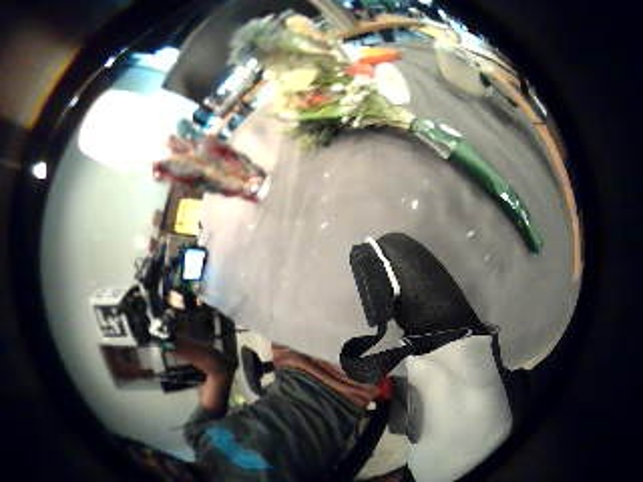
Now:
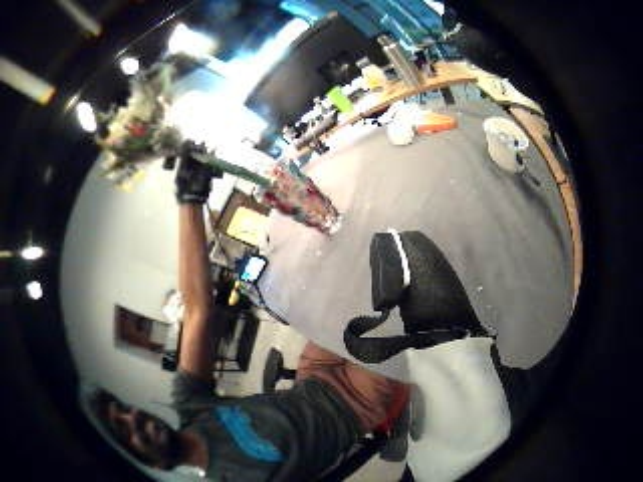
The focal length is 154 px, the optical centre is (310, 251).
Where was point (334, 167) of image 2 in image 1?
[258, 125]
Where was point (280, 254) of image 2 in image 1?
[217, 239]
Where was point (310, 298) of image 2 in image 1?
[253, 285]
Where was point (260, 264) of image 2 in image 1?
[198, 255]
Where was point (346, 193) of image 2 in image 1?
[273, 149]
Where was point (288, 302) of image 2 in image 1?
[233, 294]
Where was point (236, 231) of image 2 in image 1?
[184, 226]
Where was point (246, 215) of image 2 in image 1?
[190, 206]
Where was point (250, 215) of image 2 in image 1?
[194, 205]
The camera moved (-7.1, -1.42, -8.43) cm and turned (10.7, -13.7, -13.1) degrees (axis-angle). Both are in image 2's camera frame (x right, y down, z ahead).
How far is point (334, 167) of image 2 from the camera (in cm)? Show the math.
In image 1: (258, 125)
Lens distortion: too large to triangulate
Estimated depth ~ 65.3 cm
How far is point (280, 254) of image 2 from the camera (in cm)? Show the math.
In image 1: (217, 239)
Lens distortion: too large to triangulate
Estimated depth ~ 66.6 cm
